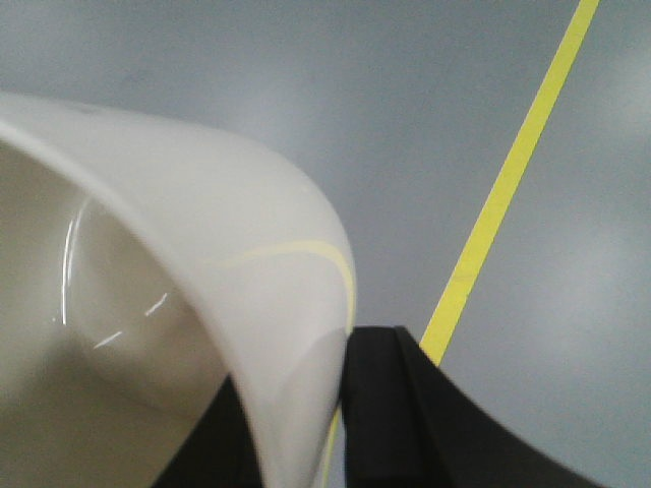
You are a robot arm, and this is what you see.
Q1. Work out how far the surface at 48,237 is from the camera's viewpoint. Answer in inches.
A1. The surface at 48,237 sits about 6.2 in away.

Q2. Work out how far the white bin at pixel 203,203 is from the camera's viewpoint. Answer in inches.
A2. The white bin at pixel 203,203 sits about 3.3 in away.

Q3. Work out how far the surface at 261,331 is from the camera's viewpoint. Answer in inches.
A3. The surface at 261,331 sits about 3.1 in away.

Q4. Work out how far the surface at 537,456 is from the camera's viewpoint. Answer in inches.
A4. The surface at 537,456 sits about 2.7 in away.

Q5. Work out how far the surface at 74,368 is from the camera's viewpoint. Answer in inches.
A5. The surface at 74,368 sits about 6.6 in away.

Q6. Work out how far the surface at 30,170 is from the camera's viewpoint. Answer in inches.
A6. The surface at 30,170 sits about 5.5 in away.

